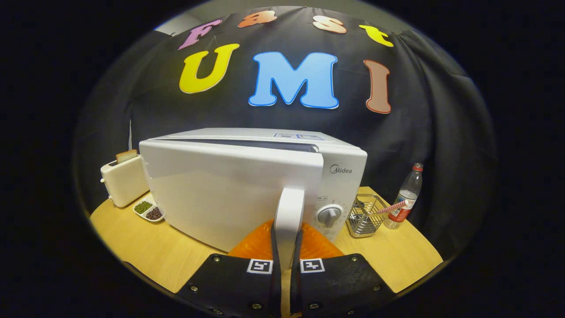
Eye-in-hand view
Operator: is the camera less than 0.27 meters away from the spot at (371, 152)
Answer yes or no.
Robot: no
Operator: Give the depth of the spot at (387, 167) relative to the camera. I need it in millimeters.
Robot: 530 millimeters
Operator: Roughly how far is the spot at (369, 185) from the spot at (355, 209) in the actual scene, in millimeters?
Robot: 302 millimeters
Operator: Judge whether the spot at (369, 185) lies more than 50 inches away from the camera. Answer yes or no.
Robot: no
